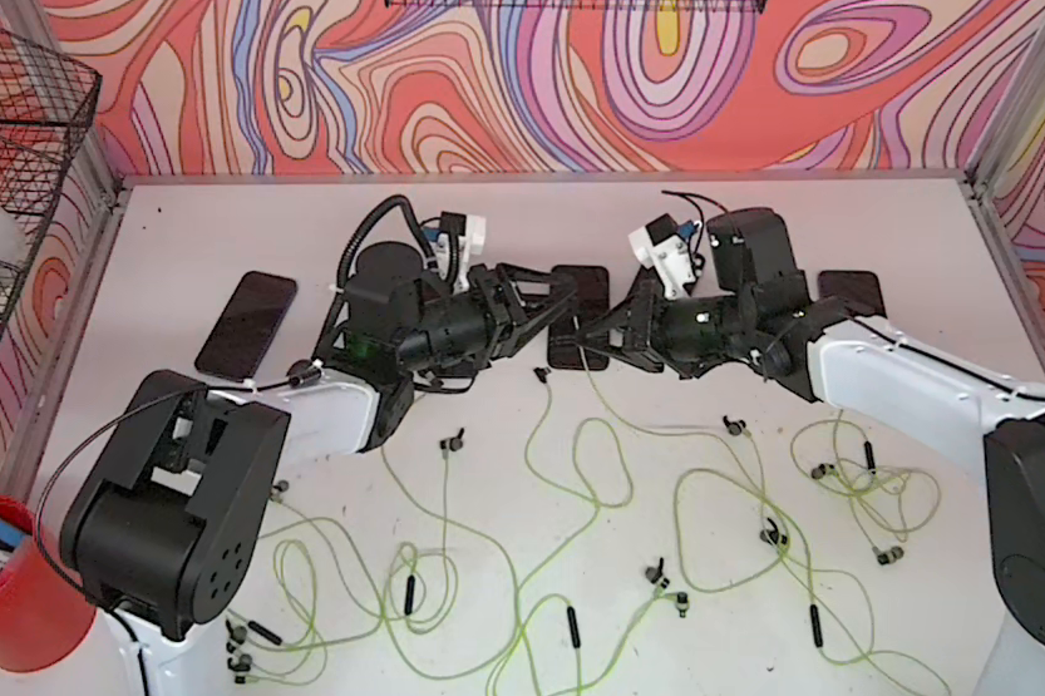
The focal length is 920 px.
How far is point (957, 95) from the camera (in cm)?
117.5
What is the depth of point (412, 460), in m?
0.972
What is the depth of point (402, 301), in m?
0.754
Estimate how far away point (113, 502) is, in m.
0.523
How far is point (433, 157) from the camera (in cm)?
124.6
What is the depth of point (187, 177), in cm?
126.2
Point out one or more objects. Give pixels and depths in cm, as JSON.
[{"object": "far left black phone", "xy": [242, 334], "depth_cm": 104.5}]
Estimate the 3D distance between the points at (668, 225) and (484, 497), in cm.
33.3
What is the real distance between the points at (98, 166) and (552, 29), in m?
0.622
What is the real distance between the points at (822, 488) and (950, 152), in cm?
56.8
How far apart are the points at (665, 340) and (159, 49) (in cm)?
71.4
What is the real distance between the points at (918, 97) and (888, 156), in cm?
10.6
